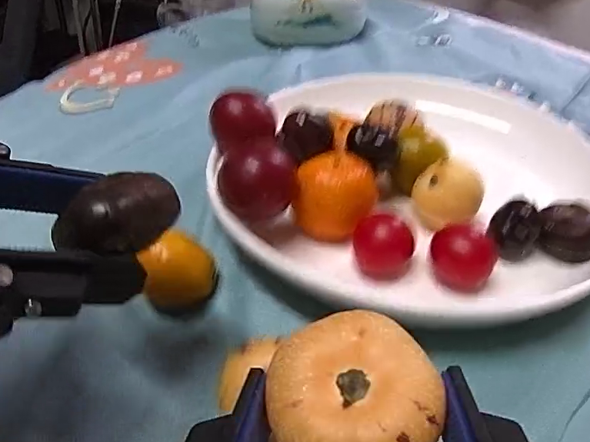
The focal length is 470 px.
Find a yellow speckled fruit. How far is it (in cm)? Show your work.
Position in the image: (354, 391)
Edge pixels: (274, 436), (435, 369)
Size in pixels = √((435 − 274)² + (436 − 369)²) = 174 px
True size ≈ 4.1 cm
Distance from the camera = focal length × true size / size in pixels = 470 × 4.1 / 174 = 11.1 cm
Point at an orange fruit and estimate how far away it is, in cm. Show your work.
Position in the image: (336, 190)
Edge pixels: (329, 241), (342, 151)
Size in pixels = √((342 − 329)² + (241 − 151)²) = 91 px
True size ≈ 4.7 cm
Distance from the camera = focal length × true size / size in pixels = 470 × 4.7 / 91 = 24.3 cm
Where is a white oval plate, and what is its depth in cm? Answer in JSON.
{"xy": [525, 152], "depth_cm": 32.3}
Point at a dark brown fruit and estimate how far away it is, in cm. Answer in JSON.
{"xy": [123, 211], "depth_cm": 12.4}
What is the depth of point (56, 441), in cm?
15.8
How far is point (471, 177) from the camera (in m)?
0.242
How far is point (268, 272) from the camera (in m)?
0.237
